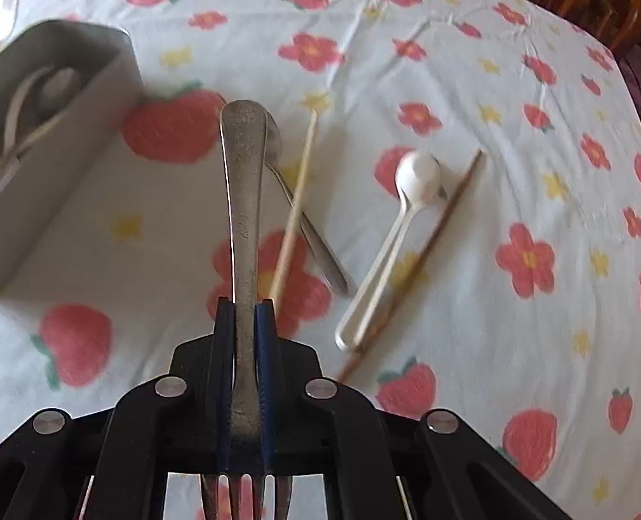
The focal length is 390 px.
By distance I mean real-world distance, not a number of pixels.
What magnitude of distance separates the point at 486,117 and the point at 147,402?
33.2 cm

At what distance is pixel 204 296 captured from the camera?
0.683 feet

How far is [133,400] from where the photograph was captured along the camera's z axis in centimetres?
7.1

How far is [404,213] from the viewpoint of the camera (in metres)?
0.250

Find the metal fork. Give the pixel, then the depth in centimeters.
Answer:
(242, 181), 13.8 centimeters

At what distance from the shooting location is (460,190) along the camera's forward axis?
0.266m

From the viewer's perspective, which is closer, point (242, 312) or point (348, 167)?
point (242, 312)

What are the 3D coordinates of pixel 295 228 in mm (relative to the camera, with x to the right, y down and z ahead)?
(-15, -19, 233)

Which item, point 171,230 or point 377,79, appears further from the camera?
point 377,79

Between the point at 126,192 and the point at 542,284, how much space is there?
0.290 metres

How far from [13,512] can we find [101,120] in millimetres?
247

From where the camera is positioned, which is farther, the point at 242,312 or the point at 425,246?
the point at 425,246

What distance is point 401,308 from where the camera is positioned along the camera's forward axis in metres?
0.224

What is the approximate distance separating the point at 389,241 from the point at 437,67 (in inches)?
7.72

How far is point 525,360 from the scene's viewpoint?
0.728 feet

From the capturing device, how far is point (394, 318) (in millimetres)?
221

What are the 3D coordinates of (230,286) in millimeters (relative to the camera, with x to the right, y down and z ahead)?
(-49, 15, 213)

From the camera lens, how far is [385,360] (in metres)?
0.210
